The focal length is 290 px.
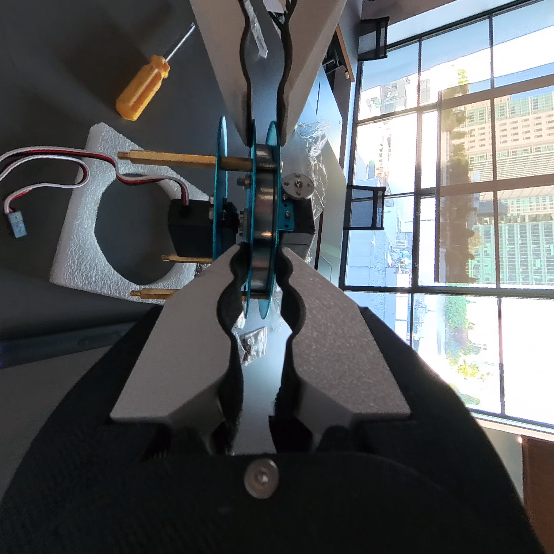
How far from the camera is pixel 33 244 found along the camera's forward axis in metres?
0.177

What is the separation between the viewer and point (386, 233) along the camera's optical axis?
3778 millimetres

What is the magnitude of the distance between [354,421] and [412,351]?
0.091 feet

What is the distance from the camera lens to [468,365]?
3.093m

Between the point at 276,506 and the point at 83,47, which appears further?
the point at 83,47

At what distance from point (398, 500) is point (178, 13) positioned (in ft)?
1.271

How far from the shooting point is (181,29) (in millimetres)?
281

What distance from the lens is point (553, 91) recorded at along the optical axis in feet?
10.819

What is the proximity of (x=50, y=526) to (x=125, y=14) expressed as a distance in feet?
1.056

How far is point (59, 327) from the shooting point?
19.2cm

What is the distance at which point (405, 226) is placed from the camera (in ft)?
12.119

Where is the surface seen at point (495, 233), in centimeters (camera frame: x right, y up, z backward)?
(233.4, 46.8, -324.2)

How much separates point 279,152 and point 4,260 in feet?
0.554

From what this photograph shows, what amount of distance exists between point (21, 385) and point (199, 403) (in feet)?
0.587

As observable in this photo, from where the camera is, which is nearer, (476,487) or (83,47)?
(476,487)

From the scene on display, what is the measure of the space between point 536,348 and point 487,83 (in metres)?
3.115

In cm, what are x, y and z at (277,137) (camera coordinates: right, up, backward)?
(-0.1, 7.0, -14.7)

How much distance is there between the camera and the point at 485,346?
3.063 meters

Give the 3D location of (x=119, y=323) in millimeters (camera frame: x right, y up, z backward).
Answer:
(-120, -35, -219)

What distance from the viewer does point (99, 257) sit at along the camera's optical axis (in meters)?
0.202

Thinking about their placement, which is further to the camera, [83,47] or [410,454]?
[83,47]
